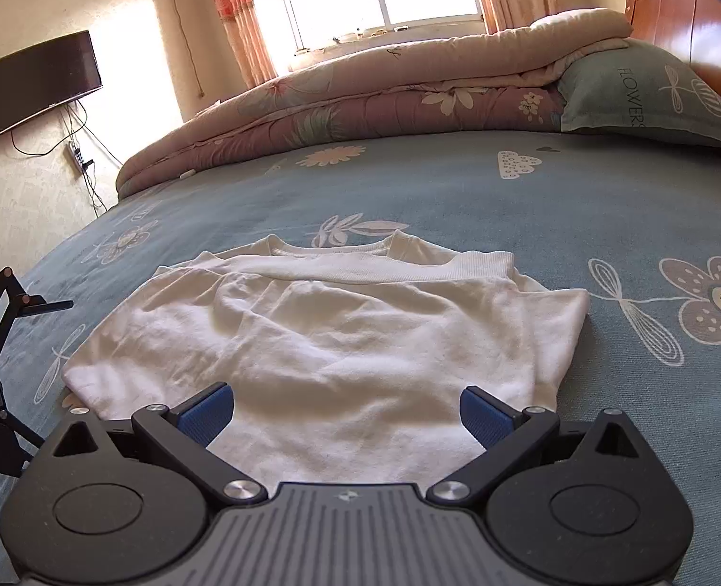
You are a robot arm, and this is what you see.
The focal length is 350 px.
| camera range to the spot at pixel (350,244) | 36.9 centimeters |
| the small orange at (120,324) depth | no small orange in this image |
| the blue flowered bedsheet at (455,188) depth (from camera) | 43.3 centimeters |
